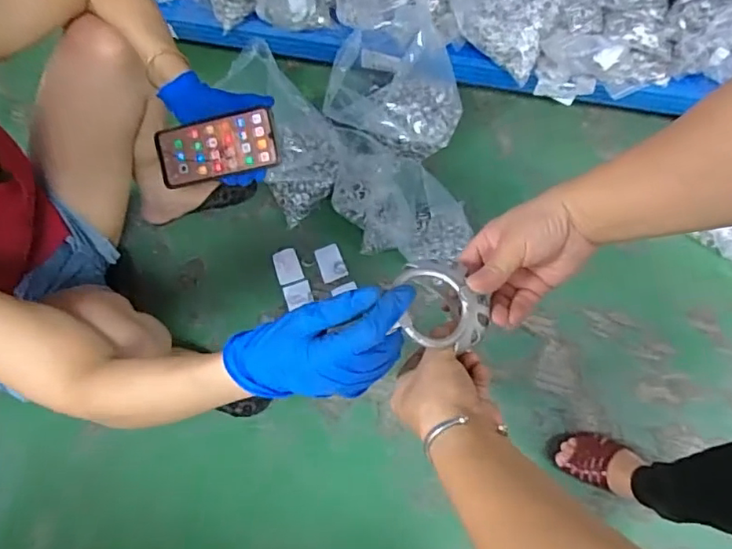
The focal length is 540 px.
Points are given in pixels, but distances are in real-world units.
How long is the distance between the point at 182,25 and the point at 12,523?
3.607 ft

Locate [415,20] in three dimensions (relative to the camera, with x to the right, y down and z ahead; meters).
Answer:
(0.097, -0.503, 1.064)

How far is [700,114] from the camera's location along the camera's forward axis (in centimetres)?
31.7

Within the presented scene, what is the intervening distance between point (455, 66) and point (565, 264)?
82.5 centimetres

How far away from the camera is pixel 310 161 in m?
1.132

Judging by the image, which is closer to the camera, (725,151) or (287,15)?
(725,151)

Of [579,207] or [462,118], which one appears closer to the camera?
[579,207]

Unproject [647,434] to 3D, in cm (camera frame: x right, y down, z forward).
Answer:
(51.7, 29.3, 98.7)

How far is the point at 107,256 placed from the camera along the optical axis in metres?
0.983

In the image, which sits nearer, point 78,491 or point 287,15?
point 78,491

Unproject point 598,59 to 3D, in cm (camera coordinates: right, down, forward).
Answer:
(43.7, -40.6, 101.2)

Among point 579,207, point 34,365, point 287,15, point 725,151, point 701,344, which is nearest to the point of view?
point 725,151

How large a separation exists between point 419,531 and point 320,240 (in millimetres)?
599

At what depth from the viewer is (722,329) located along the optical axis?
1015 millimetres

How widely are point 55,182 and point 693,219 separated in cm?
95.1

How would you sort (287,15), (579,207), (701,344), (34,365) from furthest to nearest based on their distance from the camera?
(287,15), (701,344), (34,365), (579,207)

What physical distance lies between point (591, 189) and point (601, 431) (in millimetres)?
754

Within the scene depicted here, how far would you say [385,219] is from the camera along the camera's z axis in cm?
108.3

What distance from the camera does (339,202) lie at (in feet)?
3.628

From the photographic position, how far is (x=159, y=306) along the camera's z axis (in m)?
1.092

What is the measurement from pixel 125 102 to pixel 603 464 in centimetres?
105.8

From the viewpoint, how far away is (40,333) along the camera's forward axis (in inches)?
20.79

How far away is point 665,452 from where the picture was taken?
3.203ft
